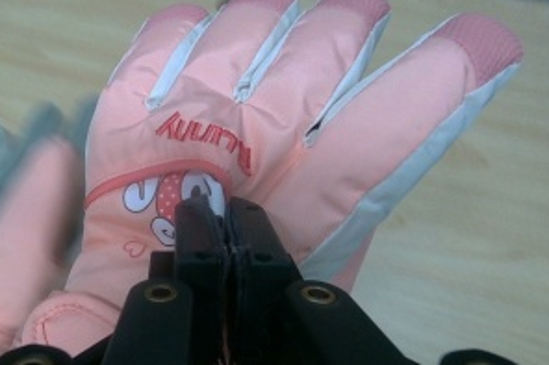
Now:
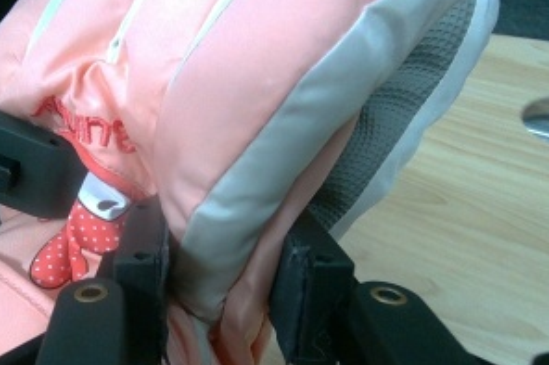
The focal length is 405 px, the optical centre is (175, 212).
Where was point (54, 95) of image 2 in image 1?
moved
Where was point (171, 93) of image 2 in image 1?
moved
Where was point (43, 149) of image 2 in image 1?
moved
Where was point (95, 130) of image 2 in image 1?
moved
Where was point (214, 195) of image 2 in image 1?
moved
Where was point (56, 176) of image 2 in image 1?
moved
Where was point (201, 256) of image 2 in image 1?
moved
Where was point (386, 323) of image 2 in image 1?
on the gripper
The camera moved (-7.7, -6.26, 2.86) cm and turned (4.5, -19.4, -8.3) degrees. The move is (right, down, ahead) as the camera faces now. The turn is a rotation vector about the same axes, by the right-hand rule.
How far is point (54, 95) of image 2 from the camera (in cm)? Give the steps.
Match in image 1: it moved, so can't triangulate
Depth ≈ 8.9 cm
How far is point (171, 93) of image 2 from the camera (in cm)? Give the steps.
Match in image 1: it moved, so can't triangulate
Depth ≈ 7.3 cm
